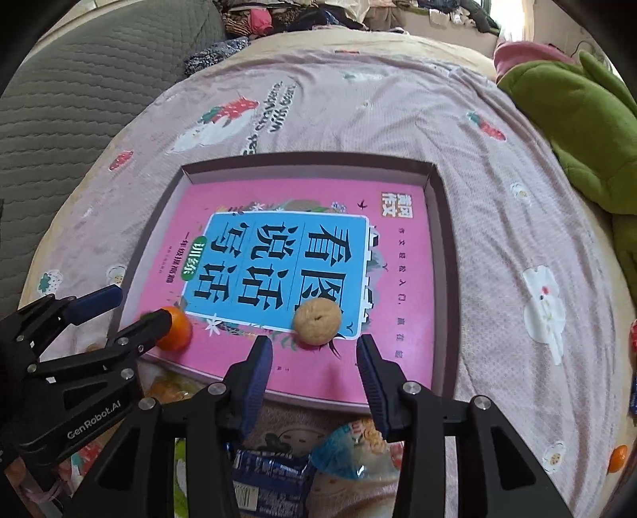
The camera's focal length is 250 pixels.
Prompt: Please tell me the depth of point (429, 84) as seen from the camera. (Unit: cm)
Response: Roughly 32.9 centimeters from the viewpoint.

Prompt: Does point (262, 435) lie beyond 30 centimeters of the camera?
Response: No

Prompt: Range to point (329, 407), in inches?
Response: Around 5.4 inches.

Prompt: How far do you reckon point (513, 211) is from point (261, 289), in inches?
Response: Roughly 11.2 inches in a straight line.

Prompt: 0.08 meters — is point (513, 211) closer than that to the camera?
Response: No

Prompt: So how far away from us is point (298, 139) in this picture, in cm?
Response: I'd estimate 28.4 centimeters.

